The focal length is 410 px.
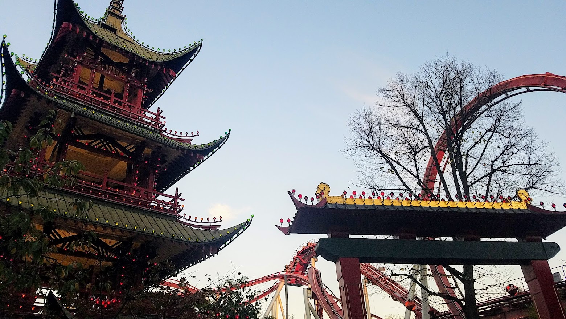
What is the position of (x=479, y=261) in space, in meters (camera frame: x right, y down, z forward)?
(5.04, 2.62, 10.63)

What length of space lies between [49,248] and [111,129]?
407 inches

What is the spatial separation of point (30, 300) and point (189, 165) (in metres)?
8.02

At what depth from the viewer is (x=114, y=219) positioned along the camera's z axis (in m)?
12.8

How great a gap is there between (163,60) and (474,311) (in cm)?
1614

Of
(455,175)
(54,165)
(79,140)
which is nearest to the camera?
(54,165)

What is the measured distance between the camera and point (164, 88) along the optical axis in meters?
20.3

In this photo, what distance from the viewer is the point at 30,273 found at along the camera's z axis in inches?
200

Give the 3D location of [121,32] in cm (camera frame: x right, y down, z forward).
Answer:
(-808, -634, 2067)

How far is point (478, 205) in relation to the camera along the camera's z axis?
11016mm

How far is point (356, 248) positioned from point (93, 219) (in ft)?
25.2

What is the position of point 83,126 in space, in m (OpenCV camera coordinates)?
(-7.36, -1.23, 15.28)

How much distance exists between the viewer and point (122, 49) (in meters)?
18.3

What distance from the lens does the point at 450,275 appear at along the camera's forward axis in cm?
1077

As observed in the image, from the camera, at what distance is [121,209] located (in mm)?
13875

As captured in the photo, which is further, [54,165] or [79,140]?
[79,140]

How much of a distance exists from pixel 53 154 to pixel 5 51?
4.11 meters

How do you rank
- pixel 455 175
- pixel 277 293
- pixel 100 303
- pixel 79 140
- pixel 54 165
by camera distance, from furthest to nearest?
1. pixel 277 293
2. pixel 79 140
3. pixel 455 175
4. pixel 100 303
5. pixel 54 165

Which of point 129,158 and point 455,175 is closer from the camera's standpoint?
point 455,175

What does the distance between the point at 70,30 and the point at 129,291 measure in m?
12.5

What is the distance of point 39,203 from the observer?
11734mm

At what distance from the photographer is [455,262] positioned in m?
10.6

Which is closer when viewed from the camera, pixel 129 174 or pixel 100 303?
pixel 100 303
